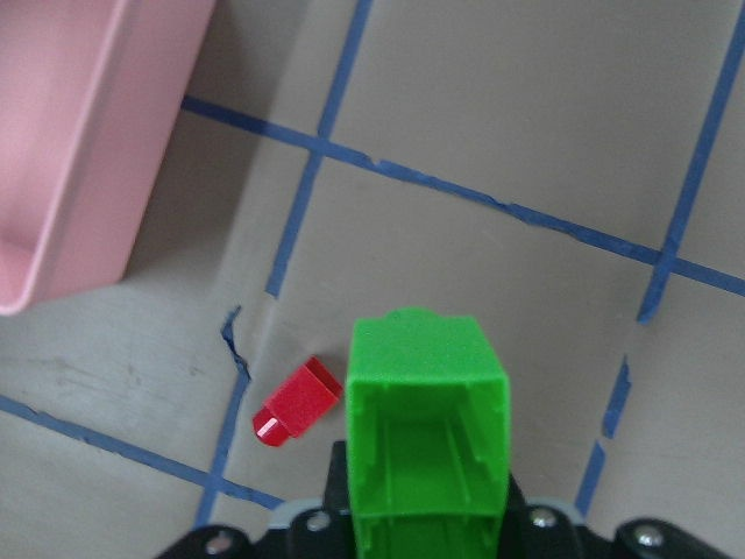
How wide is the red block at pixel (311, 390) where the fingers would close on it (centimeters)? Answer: 3.0
